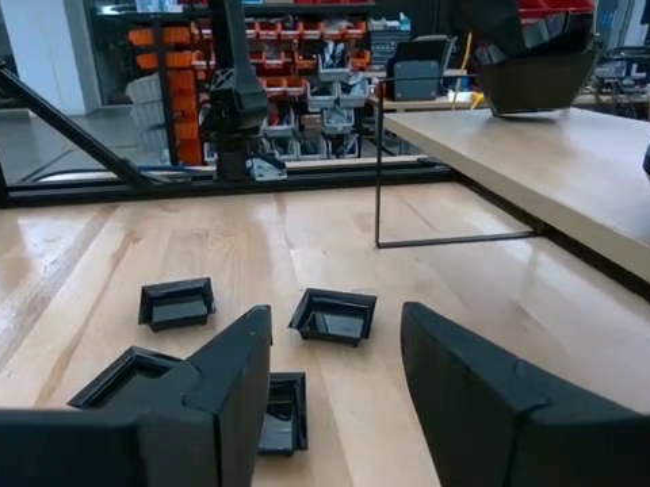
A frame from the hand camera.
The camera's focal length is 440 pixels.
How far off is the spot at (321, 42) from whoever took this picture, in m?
2.099
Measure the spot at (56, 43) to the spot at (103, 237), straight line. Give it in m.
4.156
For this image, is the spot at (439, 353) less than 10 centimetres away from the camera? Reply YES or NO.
YES.
